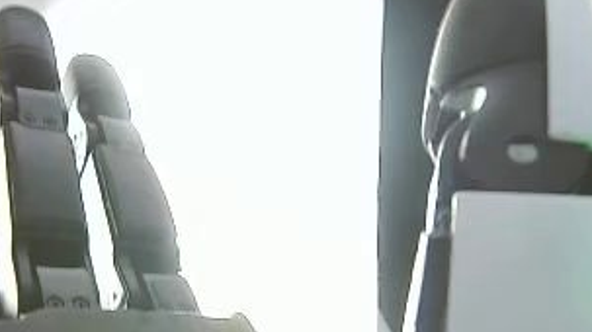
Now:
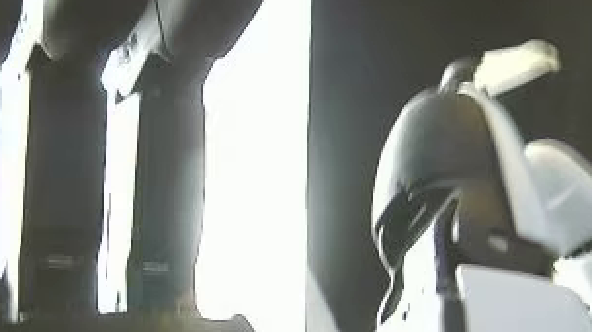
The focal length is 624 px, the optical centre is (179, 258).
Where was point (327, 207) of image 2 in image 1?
[400, 260]
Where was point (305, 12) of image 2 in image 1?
[378, 73]
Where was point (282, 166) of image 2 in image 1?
[356, 220]
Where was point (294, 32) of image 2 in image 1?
[367, 92]
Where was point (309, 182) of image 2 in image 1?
[383, 235]
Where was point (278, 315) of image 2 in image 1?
out of view
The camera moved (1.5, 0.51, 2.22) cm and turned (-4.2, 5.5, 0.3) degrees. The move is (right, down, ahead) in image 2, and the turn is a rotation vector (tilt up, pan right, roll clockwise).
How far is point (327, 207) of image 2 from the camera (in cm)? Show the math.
Match in image 1: (400, 260)
Lens distortion: small
Corrected for the turn = (400, 260) rotated by (4.2, -5.5, -0.3) degrees = (335, 214)
Parallax in x = 335 - 327 = 8 px, too small to triangulate
Estimated depth ~ 63.3 cm
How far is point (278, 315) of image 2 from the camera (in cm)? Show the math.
Match in image 1: out of view, so can't triangulate
Estimated depth ~ 63.3 cm
